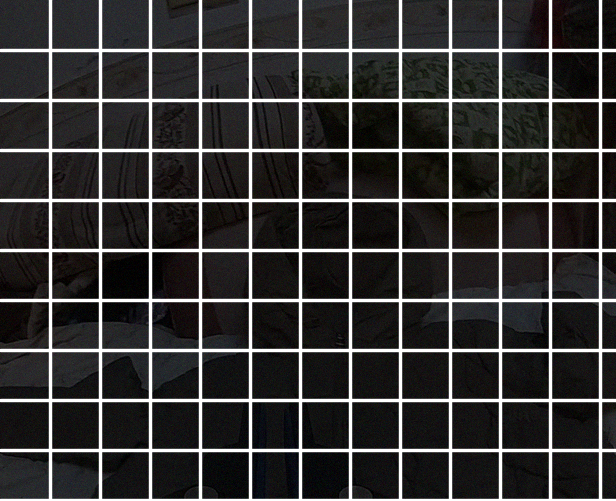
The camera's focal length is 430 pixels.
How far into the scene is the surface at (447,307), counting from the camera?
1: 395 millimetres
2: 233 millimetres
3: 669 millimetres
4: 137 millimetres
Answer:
3
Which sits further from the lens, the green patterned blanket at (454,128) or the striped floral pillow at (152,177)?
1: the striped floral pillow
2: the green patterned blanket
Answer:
1
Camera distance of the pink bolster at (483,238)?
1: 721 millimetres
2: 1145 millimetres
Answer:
1
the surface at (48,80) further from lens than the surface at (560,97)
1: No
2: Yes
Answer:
2
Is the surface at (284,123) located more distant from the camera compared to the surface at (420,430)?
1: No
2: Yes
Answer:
2
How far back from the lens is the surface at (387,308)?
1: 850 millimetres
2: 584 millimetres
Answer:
2
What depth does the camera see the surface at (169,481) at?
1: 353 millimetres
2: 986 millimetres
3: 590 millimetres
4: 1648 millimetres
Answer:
1
